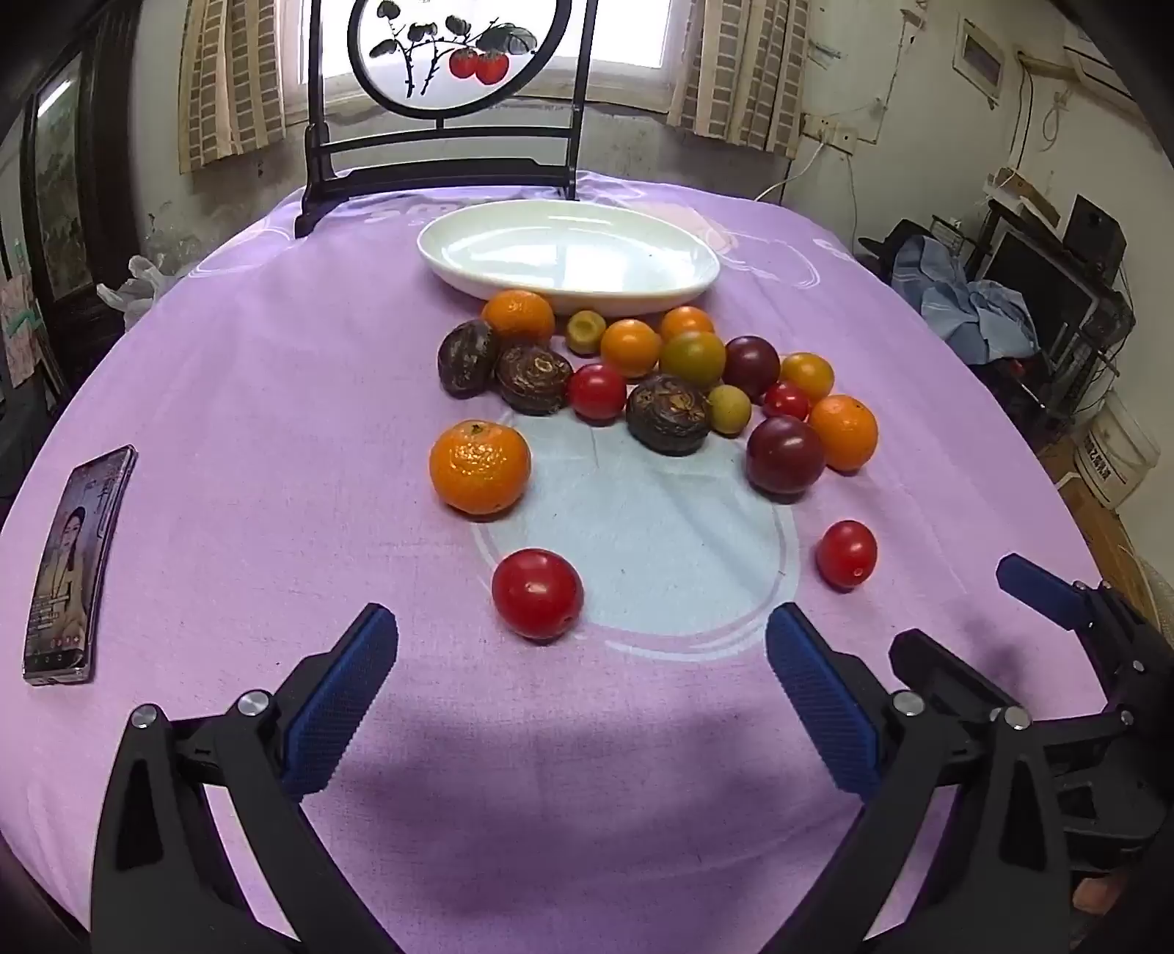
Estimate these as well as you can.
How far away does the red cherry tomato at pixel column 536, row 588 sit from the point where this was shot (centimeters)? 14.5 centimeters
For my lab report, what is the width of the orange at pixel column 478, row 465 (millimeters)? 42 millimeters
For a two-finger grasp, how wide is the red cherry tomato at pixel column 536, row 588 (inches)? 1.3 inches
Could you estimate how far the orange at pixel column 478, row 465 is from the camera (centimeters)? 17.3 centimeters
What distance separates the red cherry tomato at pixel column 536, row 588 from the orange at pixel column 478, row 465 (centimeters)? 5.6 centimeters
